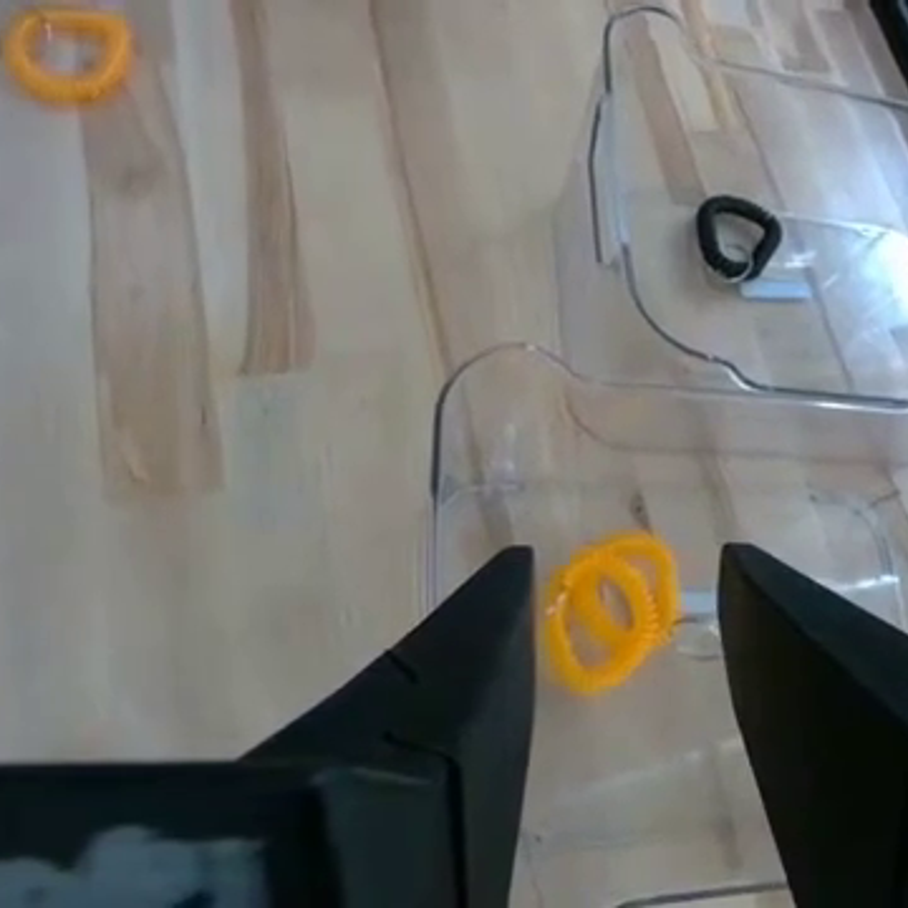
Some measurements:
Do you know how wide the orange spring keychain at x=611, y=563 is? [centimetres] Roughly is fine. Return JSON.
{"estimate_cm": 5}

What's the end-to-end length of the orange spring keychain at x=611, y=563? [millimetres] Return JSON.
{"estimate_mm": 71}

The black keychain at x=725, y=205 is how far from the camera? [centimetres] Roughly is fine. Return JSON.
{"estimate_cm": 44}

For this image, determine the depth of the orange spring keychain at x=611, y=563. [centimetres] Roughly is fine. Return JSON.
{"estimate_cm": 34}

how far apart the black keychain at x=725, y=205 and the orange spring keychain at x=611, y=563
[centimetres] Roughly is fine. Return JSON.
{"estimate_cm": 22}

